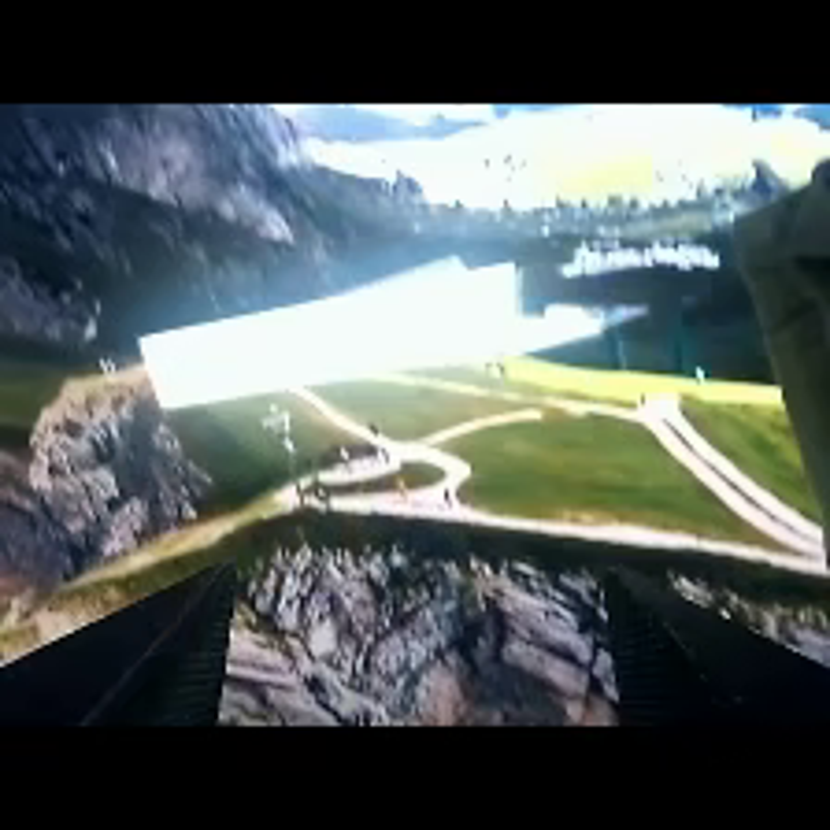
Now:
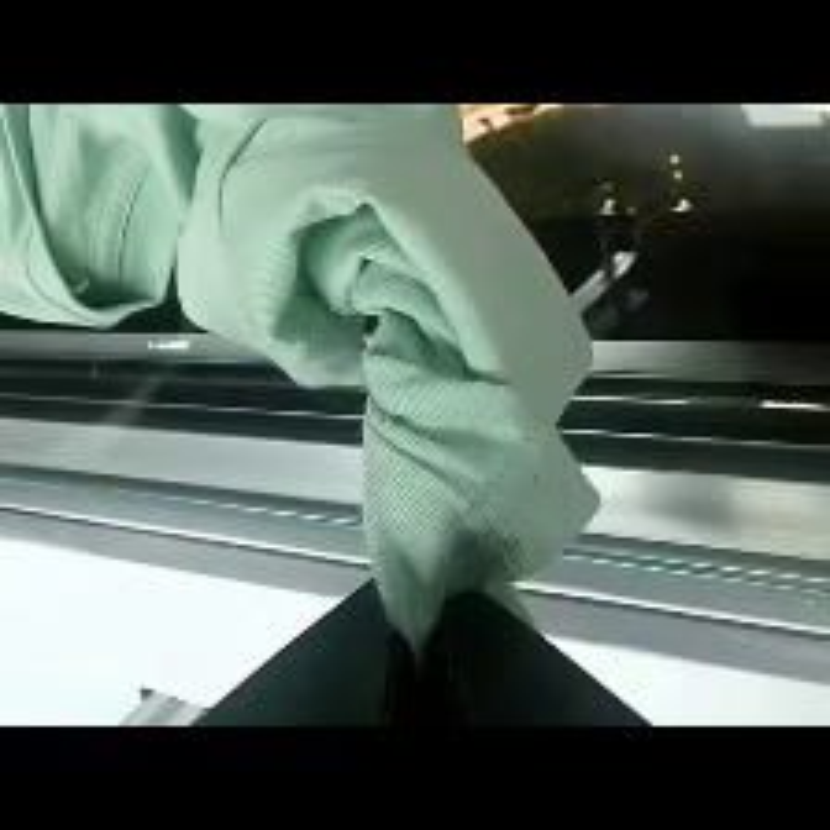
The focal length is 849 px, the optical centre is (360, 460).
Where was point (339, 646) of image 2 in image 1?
on the gripper
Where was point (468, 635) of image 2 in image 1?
on the gripper
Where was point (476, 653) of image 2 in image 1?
on the gripper
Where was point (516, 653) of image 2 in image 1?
on the gripper
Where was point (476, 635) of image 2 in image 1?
on the gripper
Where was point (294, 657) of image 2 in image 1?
on the gripper
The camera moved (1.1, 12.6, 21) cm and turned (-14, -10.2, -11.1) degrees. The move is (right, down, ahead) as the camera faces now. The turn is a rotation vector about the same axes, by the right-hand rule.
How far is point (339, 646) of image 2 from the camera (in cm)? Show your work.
In image 1: it moves with the camera, so can't triangulate
Estimated depth: about 12.5 cm
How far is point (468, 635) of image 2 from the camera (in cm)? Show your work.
In image 1: it moves with the camera, so can't triangulate
Estimated depth: about 13.1 cm
